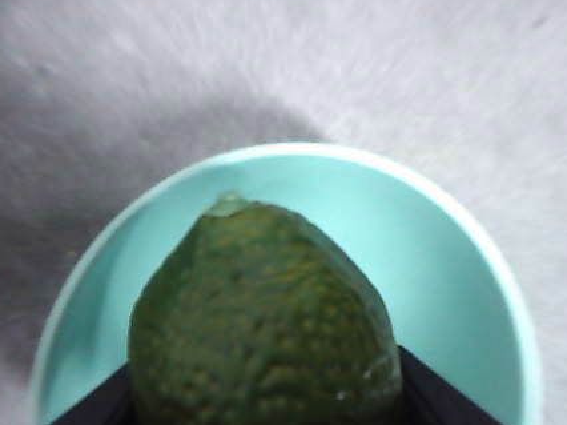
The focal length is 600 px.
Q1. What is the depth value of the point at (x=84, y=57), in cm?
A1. Close to 19.2 cm.

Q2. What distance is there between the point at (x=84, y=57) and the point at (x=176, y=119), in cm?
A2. 3.4 cm

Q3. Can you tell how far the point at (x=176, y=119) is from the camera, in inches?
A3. Depth: 7.8 in.

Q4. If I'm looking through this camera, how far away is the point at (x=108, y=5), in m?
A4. 0.196 m, roughly.

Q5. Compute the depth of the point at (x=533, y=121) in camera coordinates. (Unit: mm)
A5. 232 mm from the camera.

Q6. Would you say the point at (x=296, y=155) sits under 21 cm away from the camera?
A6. yes

